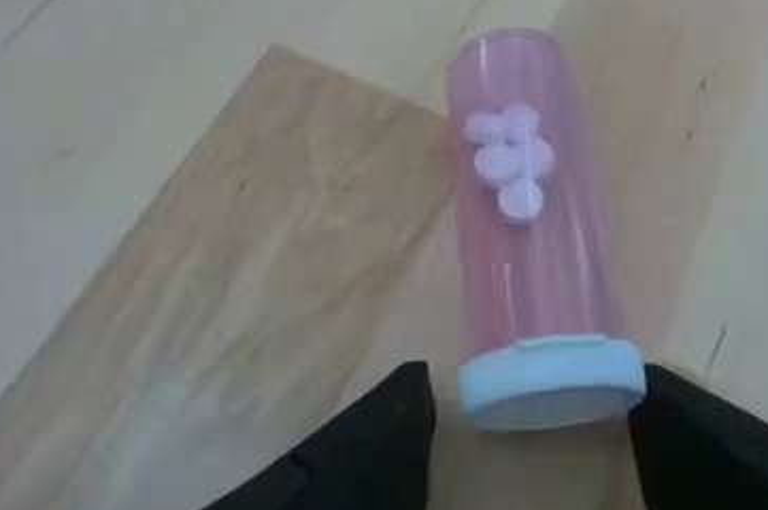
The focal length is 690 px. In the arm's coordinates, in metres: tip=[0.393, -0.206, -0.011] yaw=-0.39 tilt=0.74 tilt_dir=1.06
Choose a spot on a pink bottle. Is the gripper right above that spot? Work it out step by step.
Pink bottle: at (526, 226)
Going straight down, the gripper lands at: (528, 398)
Error right in the image ≈ -0.002 m
Error up in the image ≈ 0.024 m
Image right, in the arm's axes = (cos(yaw), sin(yaw)) = (cos(-0.39), sin(-0.39)) = (0.925, -0.380)
Image up, in the arm's axes = (-sin(yaw), cos(yaw)) = (0.380, 0.925)
Move = error right × image right + error up × image up = -0.002 × (0.925, -0.380) + 0.024 × (0.380, 0.925) = (0.007, 0.023) m
New position = tip + move = (0.393, -0.206) + (0.007, 0.023) = (0.400, -0.183) m
Length of the move = √(0.007² + 0.023²) = 0.024 m
Lined up (within 0.02 m)? 0.024 ≥ 0.02, so no
